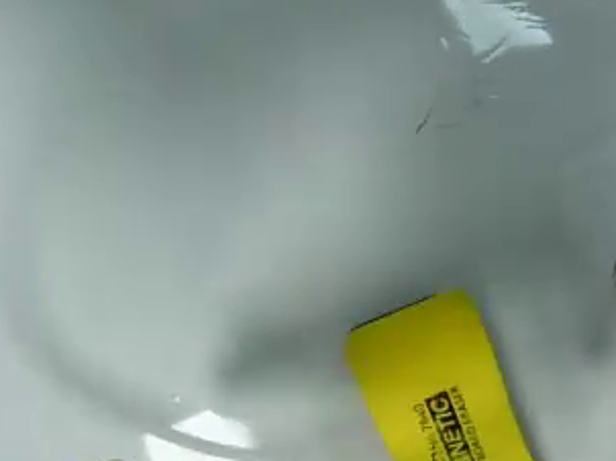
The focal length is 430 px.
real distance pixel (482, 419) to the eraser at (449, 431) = 1.3cm
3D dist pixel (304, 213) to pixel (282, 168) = 2.2cm
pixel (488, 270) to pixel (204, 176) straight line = 12.7cm
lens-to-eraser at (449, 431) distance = 13.5cm
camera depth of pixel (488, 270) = 16.7cm
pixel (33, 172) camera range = 19.3cm
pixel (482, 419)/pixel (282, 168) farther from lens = pixel (282, 168)
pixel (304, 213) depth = 17.7cm
